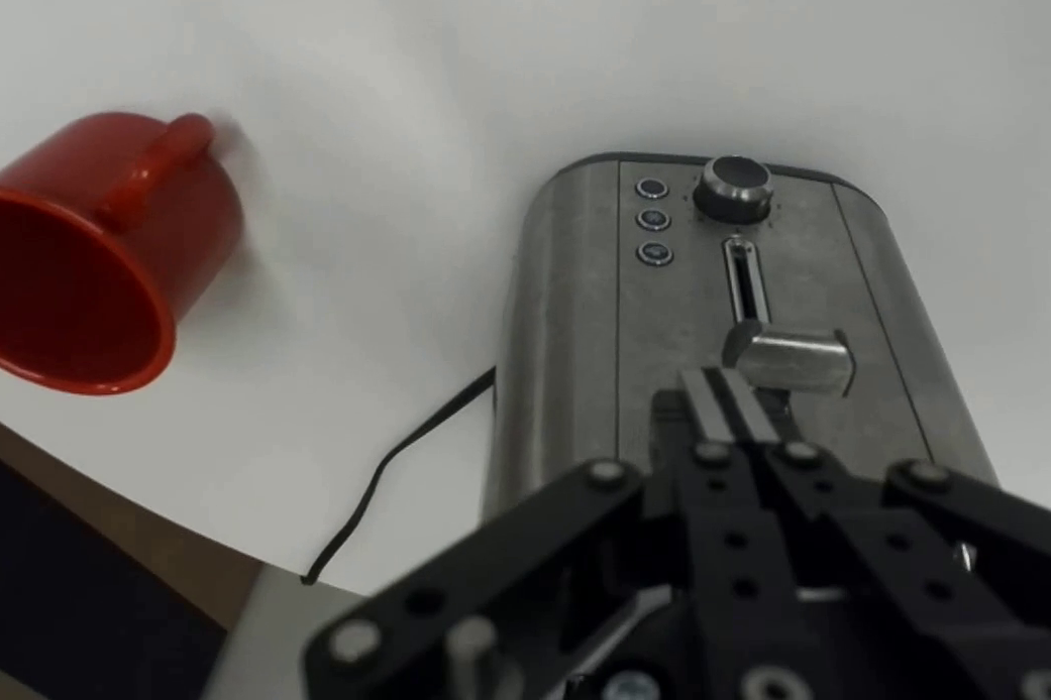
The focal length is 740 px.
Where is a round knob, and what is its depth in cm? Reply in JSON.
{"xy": [735, 187], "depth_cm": 25.4}
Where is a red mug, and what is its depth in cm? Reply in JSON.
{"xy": [26, 289], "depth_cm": 30.0}
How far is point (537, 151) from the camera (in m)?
0.31
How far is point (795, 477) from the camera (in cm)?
12.2
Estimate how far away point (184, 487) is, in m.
0.46
